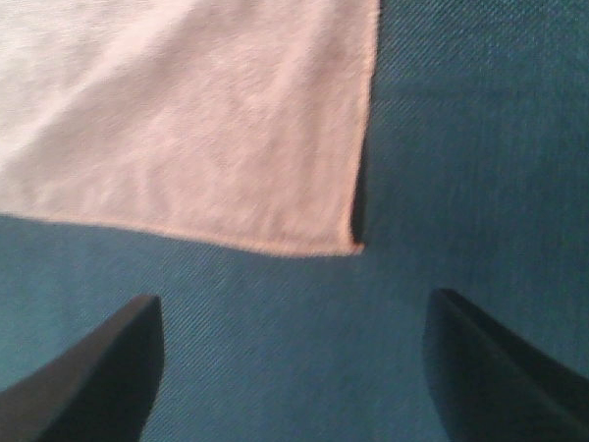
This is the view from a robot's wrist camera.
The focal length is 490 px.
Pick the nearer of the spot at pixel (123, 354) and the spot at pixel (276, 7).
the spot at pixel (123, 354)
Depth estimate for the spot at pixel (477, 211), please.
7 in
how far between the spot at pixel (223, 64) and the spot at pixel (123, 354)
6 in
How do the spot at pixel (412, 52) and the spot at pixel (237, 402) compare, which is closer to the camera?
the spot at pixel (412, 52)
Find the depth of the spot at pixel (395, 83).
7 in
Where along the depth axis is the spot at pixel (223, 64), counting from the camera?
8 in
